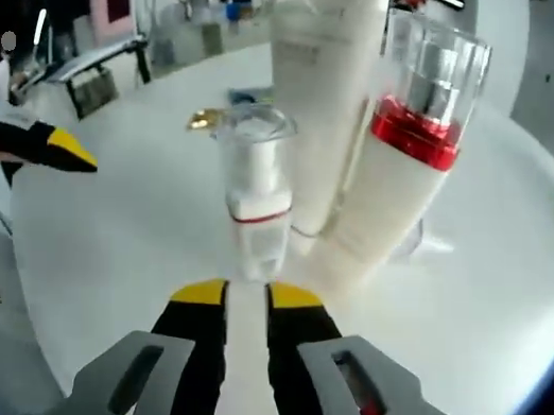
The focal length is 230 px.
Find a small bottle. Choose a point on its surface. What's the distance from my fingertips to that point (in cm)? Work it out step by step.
Where the fingertips would meet: pixel (266, 271), depth ≈ 12.8 cm
Small bottle: pixel (253, 133), depth ≈ 7.8 cm
Forward = object depth − fingertip depth = 7.8 − 12.8 = -5.0 cm
Right of the fingertips ≈ -0.9 cm
Down from the fingertips ≈ -7.1 cm
Total distance = √(forward² + right² + down²) = √((-5.0)² + (-0.9)² + (-7.1)²) = 8.7 cm
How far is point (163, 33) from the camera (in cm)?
301.3
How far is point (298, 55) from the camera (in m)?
0.082
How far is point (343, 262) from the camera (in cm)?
12.4
